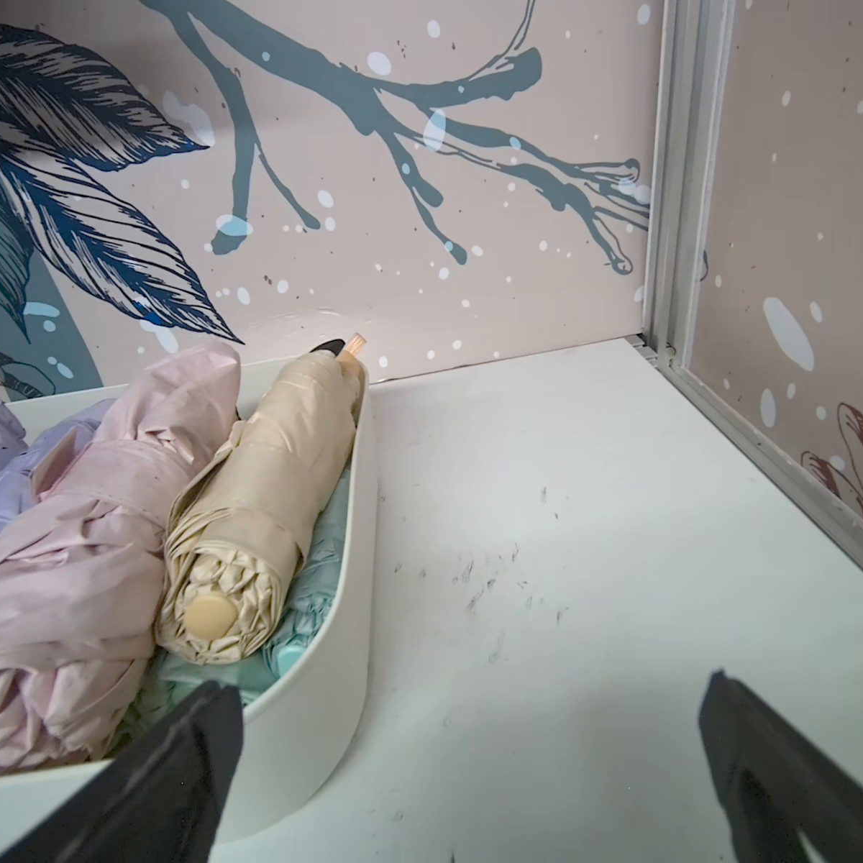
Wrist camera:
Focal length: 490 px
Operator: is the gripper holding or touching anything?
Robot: no, there's nothing between its fingers.
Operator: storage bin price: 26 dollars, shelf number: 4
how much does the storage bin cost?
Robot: 26 dollars
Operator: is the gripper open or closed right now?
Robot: it's open
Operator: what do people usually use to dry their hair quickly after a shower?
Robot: a hair dryer
Operator: Hey, is the cream umbrella @ (x=259, y=508) within 10 inches of your fingertips right now? Write 1 for yes and 0 for no.
Robot: 1
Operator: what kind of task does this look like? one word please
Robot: tidying
